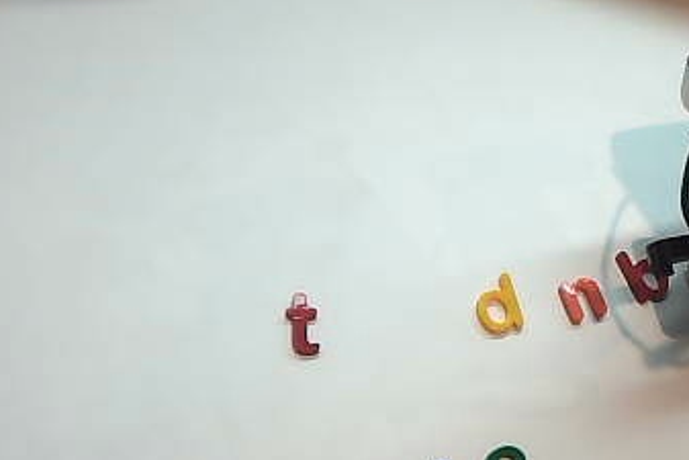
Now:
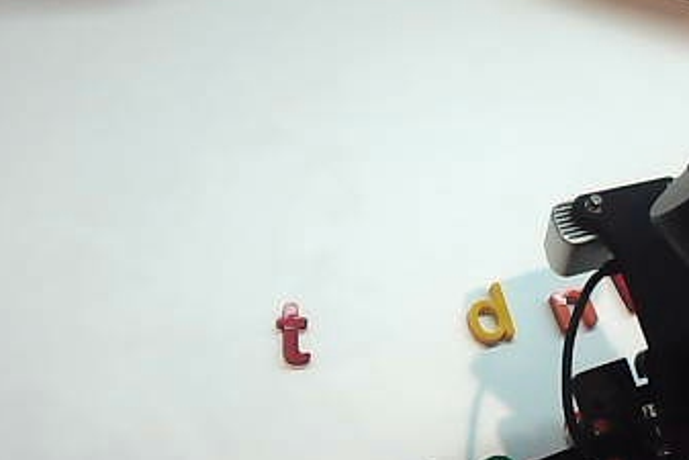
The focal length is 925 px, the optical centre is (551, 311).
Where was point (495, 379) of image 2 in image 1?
[504, 369]
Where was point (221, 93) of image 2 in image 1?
[228, 82]
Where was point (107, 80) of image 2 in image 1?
[114, 70]
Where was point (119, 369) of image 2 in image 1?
[127, 359]
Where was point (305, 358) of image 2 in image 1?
[314, 349]
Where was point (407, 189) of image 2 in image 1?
[415, 179]
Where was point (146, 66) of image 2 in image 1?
[153, 55]
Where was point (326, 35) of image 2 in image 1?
[333, 24]
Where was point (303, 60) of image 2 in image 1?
[310, 49]
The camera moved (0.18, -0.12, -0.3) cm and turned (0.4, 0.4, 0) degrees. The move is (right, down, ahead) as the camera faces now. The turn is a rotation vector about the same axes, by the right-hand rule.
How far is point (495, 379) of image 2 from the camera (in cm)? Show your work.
Same point in image 1: (504, 369)
Lens distortion: small
With the camera's turn undone = (504, 369) rotated by (-0.4, -0.4, 0) degrees = (497, 376)
Parallax in y = 376 - 379 = -3 px, too small to triangulate
Estimated depth ≈ 48.5 cm
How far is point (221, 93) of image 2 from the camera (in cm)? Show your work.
Same point in image 1: (228, 82)
Lens distortion: small
With the camera's turn undone = (228, 82) rotated by (-0.4, -0.4, 0) degrees = (221, 88)
Parallax in y = 88 - 93 = -5 px, too small to triangulate
Estimated depth ≈ 50.8 cm
